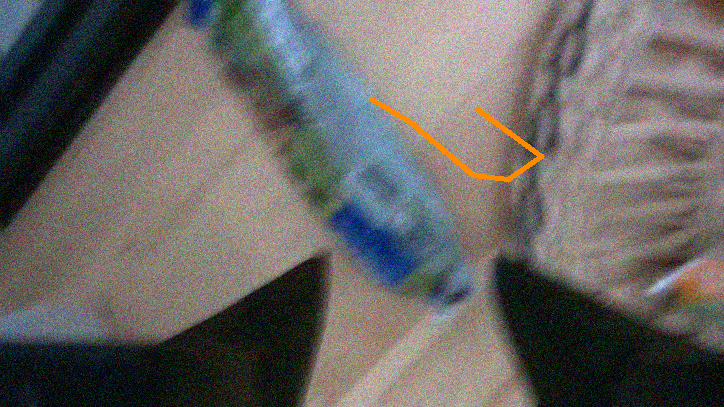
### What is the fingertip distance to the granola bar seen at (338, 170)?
About 0.036 meters.

